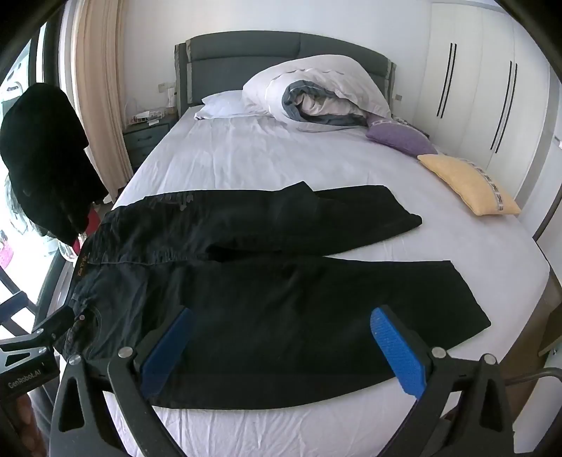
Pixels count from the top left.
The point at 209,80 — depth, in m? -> I'd say 1.356 m.
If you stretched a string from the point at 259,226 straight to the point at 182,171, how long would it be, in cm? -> That's roughly 35.5 cm.
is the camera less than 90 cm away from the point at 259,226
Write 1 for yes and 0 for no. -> 1
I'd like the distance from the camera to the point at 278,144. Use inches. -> That's 29.6 in.
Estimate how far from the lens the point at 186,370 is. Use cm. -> Looks like 22.5 cm.
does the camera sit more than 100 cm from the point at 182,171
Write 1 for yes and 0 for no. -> 0
